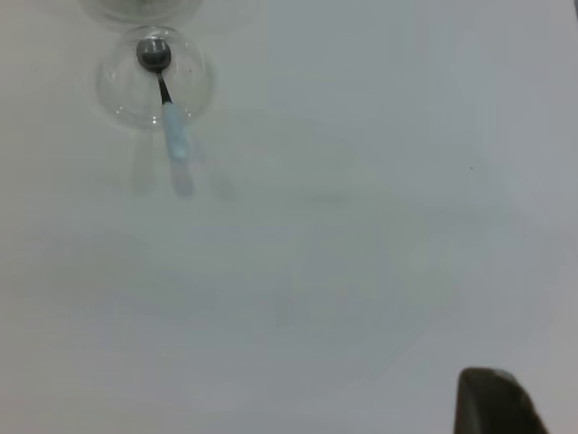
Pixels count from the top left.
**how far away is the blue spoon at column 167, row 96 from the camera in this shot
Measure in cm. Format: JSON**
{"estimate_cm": 56.8}

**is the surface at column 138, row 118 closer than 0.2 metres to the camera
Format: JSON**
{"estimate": false}

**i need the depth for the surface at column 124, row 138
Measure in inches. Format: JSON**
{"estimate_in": 21.6}

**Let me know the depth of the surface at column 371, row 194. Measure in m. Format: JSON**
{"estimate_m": 0.547}

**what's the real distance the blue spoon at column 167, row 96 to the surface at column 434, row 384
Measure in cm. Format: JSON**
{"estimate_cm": 27.7}

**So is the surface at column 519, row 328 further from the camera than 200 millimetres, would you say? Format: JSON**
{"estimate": true}

